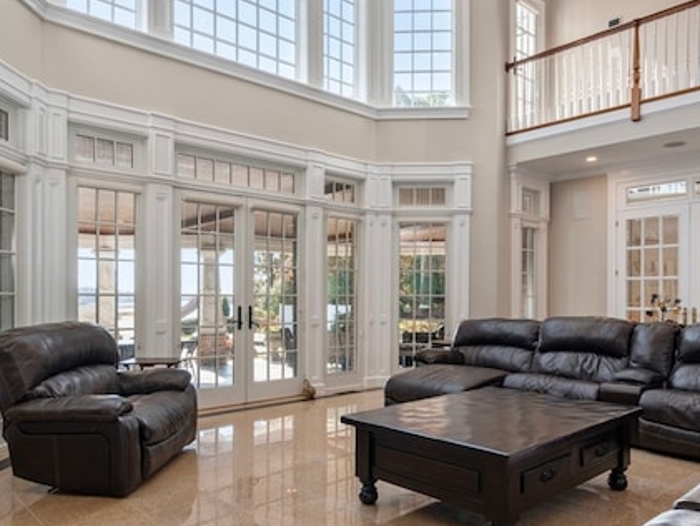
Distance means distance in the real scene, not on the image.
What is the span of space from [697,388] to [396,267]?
143 inches

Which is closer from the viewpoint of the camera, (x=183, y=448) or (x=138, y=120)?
(x=183, y=448)

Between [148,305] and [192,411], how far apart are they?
1479 millimetres

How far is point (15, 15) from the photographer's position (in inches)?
172

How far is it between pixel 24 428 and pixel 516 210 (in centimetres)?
592

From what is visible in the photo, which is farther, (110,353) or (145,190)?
(145,190)

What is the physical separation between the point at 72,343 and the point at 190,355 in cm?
166

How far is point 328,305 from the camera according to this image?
21.7 feet

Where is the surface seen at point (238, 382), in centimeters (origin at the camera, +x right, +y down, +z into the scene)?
(-118, 127, 578)

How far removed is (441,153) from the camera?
7.04m

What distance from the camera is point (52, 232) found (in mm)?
4634

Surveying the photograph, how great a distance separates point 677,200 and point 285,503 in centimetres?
609

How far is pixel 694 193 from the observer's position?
21.8 ft

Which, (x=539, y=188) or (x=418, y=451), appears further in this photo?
(x=539, y=188)

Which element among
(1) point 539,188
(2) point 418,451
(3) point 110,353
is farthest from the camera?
(1) point 539,188

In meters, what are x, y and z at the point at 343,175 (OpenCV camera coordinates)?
(-0.08, -1.05, 6.80)

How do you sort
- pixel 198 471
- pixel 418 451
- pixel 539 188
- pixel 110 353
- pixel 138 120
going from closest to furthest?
1. pixel 418 451
2. pixel 198 471
3. pixel 110 353
4. pixel 138 120
5. pixel 539 188

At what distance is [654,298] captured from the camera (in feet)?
21.8

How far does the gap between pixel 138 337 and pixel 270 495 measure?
2.53 meters

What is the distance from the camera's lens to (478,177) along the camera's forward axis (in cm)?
699

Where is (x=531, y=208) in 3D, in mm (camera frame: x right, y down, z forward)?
(2496, -729, 7633)

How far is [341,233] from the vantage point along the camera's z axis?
6.83 m

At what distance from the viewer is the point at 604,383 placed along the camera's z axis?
4.41 m
